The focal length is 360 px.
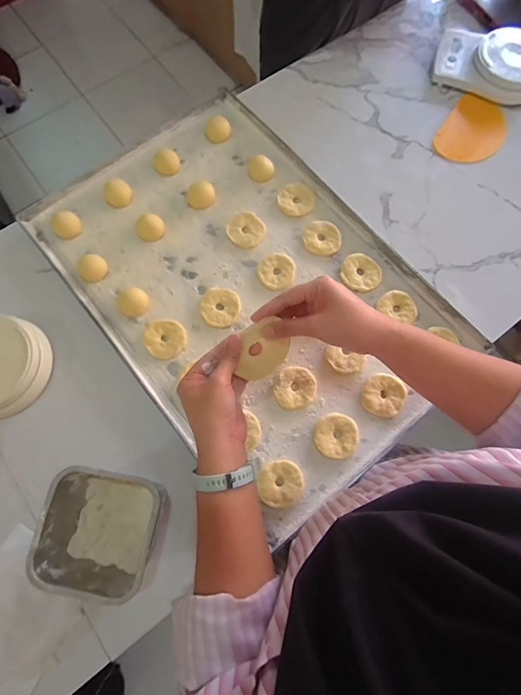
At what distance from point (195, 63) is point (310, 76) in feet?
4.63

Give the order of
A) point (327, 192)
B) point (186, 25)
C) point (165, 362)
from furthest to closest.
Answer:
1. point (186, 25)
2. point (327, 192)
3. point (165, 362)

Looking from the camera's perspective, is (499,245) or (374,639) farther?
(499,245)

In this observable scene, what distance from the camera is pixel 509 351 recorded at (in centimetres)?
127.7

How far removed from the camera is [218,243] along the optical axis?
0.57 metres

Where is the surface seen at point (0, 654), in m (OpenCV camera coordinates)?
(-0.285, 0.337, 0.397)

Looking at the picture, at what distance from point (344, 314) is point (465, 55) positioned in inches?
25.02

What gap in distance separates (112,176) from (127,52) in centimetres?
167.2

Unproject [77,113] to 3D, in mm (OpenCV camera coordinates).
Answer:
(-797, -1021, 1573)

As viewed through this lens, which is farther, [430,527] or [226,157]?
[226,157]

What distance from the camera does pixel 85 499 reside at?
1.463 feet

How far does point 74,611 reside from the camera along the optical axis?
41.9cm

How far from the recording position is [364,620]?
19.8 centimetres

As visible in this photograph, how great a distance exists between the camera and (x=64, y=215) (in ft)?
1.83

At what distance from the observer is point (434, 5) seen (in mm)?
711

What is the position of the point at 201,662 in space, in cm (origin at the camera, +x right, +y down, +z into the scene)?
(-4.8, 25.4, 29.1)

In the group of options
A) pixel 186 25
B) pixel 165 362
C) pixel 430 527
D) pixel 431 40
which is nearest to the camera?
pixel 430 527

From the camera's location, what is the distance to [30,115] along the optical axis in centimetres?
159.3

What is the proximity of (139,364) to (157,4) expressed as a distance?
7.152 feet

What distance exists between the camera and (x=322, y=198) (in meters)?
0.59

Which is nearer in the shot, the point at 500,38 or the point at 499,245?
the point at 499,245

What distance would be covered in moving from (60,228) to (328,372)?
1.511 ft

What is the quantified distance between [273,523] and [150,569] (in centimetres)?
15.8
